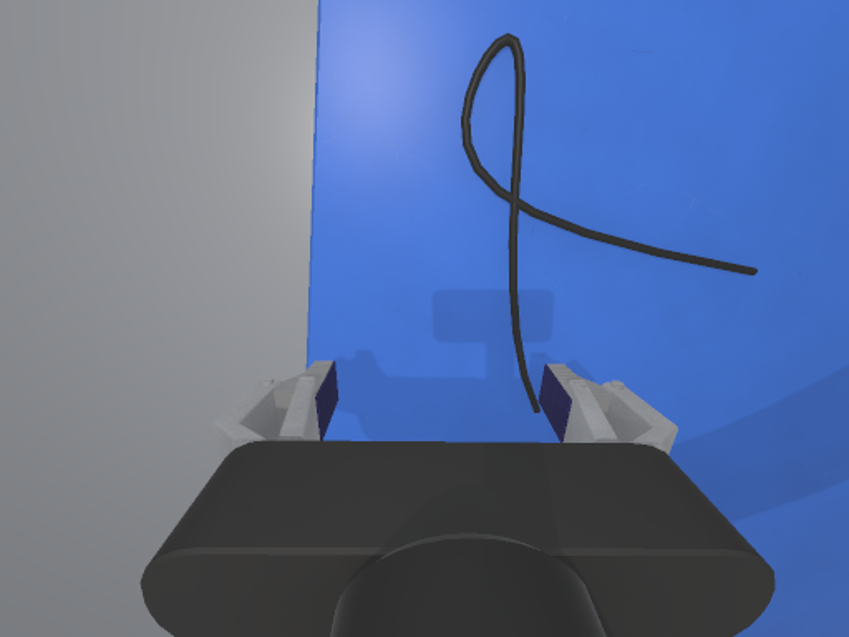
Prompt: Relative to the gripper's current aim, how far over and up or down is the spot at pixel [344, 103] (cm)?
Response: left by 4.6 and up by 12.2

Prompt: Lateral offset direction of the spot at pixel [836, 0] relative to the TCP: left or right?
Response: right

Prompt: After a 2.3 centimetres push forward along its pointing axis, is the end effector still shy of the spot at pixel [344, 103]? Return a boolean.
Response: True

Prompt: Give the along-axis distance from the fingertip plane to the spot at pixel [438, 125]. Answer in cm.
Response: 5.8

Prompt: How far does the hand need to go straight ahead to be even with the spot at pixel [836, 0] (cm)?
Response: 5.9

